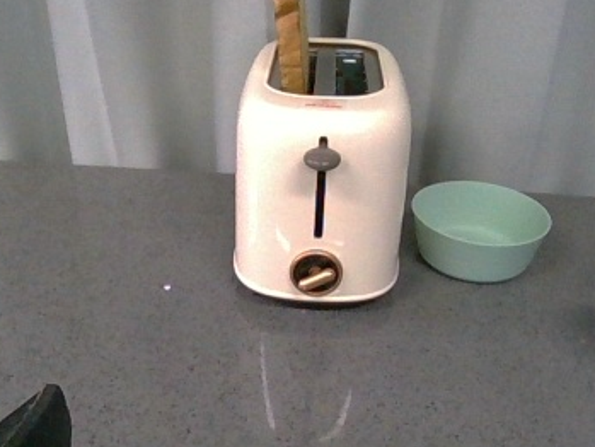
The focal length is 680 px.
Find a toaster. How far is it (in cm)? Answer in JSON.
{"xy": [321, 154], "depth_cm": 45.0}
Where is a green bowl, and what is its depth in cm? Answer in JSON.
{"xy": [503, 222], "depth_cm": 63.7}
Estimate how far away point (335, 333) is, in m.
0.522
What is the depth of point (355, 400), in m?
0.458
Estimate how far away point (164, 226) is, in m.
0.667
